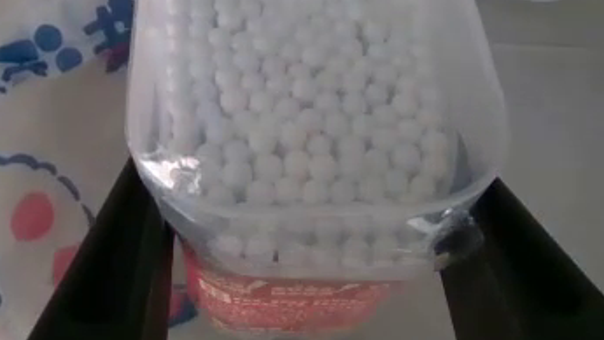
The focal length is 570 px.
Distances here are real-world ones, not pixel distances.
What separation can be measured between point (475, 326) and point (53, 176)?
152mm

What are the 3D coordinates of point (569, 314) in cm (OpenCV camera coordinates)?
(3.6, 2.0, 8.1)

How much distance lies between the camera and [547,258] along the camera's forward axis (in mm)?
89

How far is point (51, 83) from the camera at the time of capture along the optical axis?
19.2cm

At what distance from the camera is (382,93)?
0.292 ft

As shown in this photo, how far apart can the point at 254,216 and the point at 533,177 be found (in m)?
0.135

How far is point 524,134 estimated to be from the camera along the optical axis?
0.638 feet

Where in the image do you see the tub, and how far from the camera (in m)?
(302, 88), 0.088 m

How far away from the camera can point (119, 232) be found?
0.297 feet

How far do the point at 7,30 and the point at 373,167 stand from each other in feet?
0.453

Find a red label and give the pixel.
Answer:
(277,297)

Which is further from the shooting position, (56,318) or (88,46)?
(88,46)

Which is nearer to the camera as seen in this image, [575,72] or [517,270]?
[517,270]

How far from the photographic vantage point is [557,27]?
200 mm

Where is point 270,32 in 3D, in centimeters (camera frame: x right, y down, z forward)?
(-0.5, -2.2, 9.1)

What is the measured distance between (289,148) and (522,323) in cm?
4.0

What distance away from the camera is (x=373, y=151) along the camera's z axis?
86 millimetres

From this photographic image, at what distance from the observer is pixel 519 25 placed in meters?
0.203
